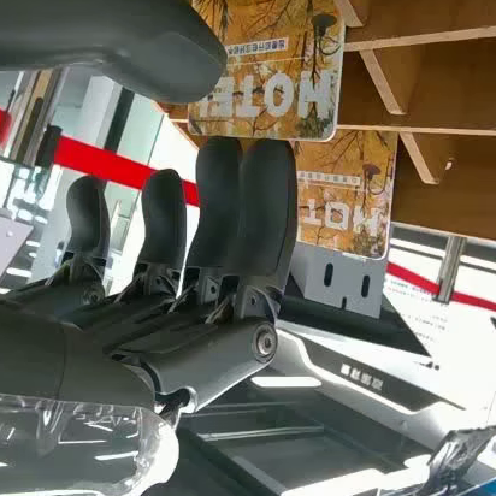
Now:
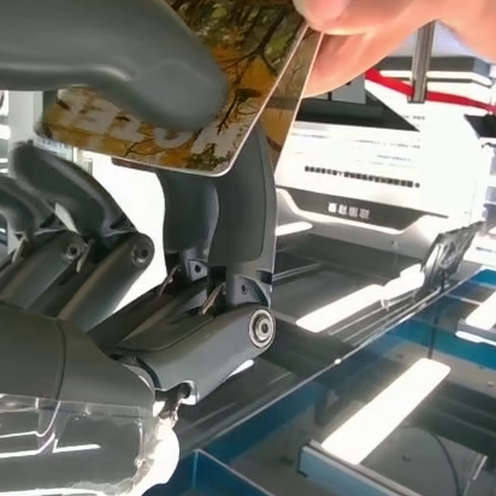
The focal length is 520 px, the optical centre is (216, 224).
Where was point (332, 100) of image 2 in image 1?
[347, 307]
